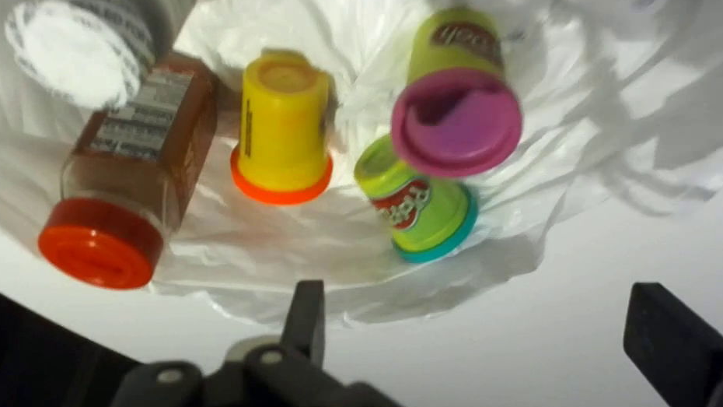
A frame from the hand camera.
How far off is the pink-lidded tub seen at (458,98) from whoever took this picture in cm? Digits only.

21.0

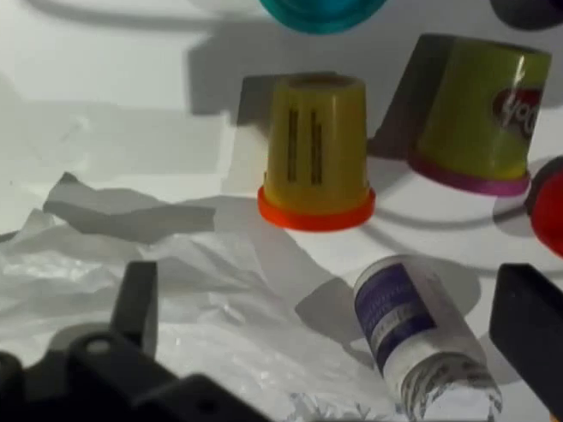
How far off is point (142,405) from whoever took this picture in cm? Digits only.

9.1

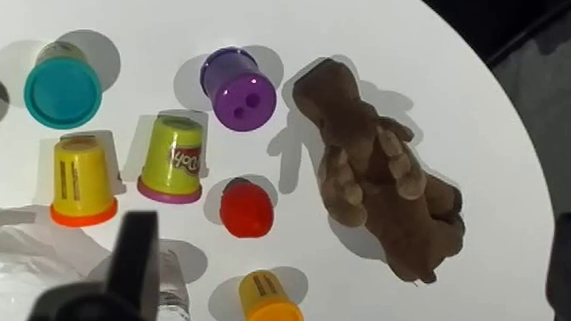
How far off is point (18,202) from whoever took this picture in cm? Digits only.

56.7

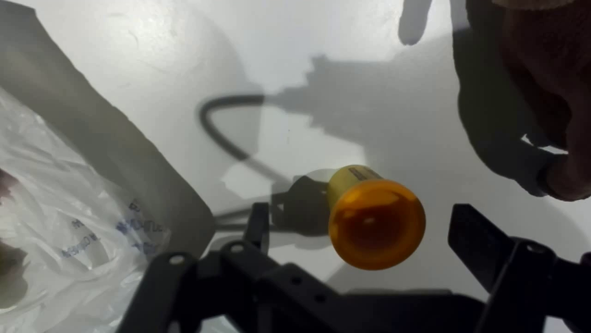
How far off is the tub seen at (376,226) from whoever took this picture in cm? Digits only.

17.7

